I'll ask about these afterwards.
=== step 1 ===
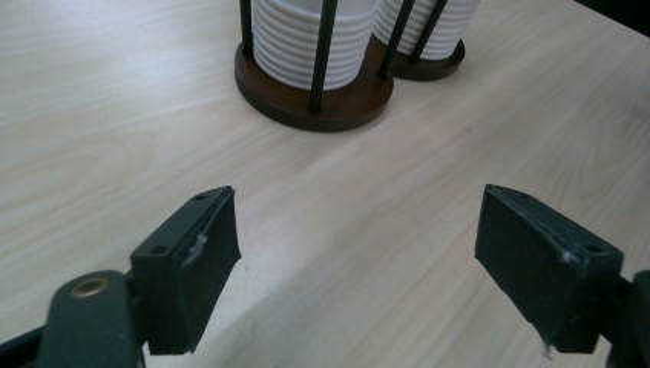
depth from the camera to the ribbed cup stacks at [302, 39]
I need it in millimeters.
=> 179
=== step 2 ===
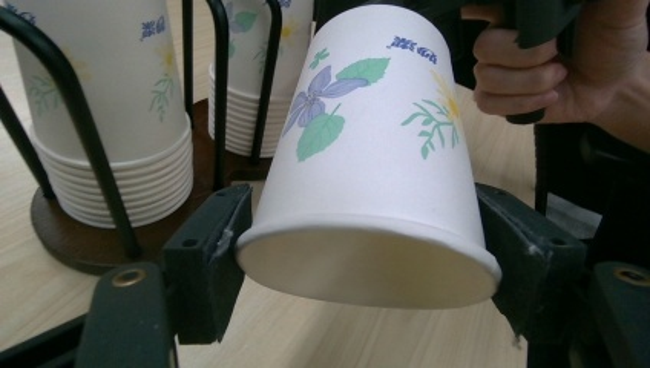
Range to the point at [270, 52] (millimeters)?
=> 191
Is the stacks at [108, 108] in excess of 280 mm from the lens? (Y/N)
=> N
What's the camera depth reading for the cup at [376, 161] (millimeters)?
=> 59
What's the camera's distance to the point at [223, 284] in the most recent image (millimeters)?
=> 71
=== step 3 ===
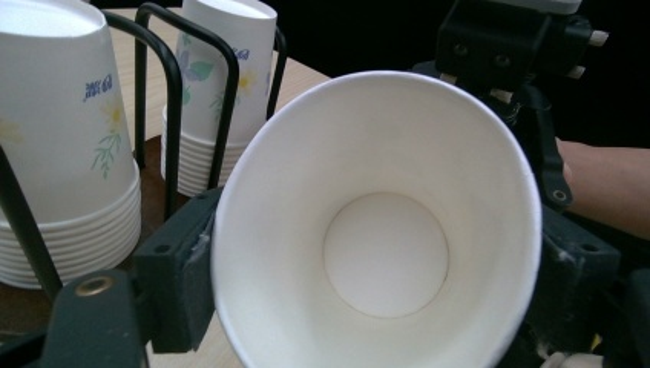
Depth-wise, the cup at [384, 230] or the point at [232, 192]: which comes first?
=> point at [232, 192]
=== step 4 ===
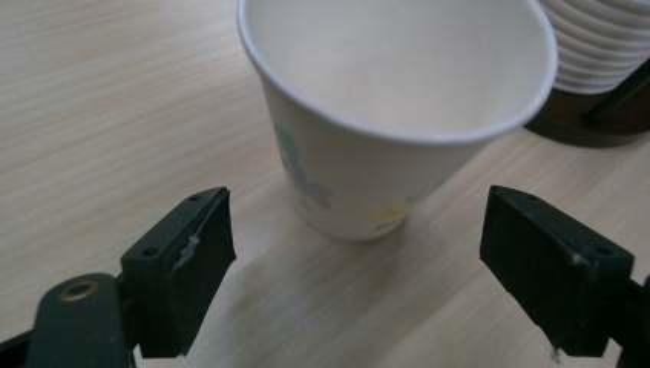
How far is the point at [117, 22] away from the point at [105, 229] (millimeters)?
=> 127
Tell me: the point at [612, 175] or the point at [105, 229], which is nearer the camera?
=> point at [105, 229]
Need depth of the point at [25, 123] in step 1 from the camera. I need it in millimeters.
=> 164
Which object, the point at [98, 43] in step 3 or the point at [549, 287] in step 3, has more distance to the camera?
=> point at [98, 43] in step 3
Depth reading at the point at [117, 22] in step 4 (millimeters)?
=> 185
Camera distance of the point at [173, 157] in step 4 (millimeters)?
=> 144
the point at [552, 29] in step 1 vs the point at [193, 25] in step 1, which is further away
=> point at [552, 29] in step 1
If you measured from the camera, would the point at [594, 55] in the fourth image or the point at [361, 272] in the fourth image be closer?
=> point at [361, 272] in the fourth image
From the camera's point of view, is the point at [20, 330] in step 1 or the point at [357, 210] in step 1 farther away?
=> point at [357, 210] in step 1
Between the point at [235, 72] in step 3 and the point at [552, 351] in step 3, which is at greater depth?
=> point at [235, 72] in step 3
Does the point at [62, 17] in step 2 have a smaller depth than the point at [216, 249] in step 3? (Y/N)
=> N
